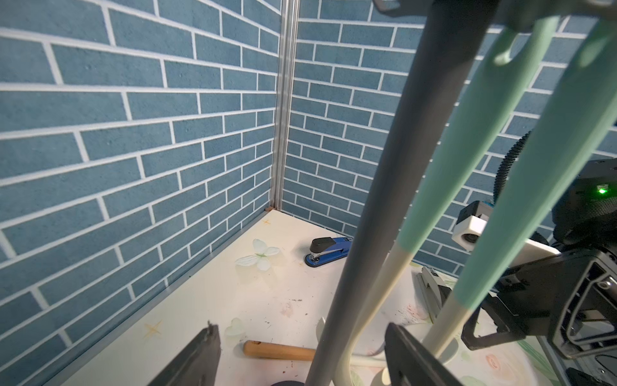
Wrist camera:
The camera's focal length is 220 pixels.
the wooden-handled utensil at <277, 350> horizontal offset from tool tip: left: 4 cm
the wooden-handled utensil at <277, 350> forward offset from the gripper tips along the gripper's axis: 15 cm
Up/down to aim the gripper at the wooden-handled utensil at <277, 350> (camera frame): down
